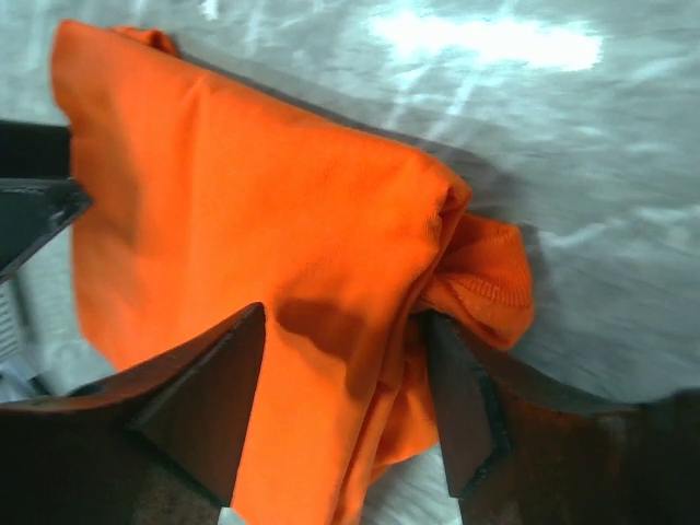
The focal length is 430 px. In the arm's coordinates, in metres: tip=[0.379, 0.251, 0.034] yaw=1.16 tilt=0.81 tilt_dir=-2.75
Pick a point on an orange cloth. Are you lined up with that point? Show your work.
Orange cloth: at (236, 199)
Going straight down, the gripper lands at: (343, 313)
Gap right in the picture ≈ -0.043 m
Gap up in the picture ≈ 0.036 m
Picture right, in the arm's axes = (cos(yaw), sin(yaw)) = (cos(1.16), sin(1.16)) = (0.399, 0.917)
Picture up, in the arm's axes = (-sin(yaw), cos(yaw)) = (-0.917, 0.399)
Move = gap right × picture right + gap up × picture up = -0.043 × (0.399, 0.917) + 0.036 × (-0.917, 0.399) = (-0.050, -0.025) m
New position = tip + move = (0.379, 0.251) + (-0.050, -0.025) = (0.329, 0.226) m
Length of the move = √((-0.050)² + (-0.025)²) = 0.056 m
Lined up (within 0.02 m)? 0.056 ≥ 0.02, so no
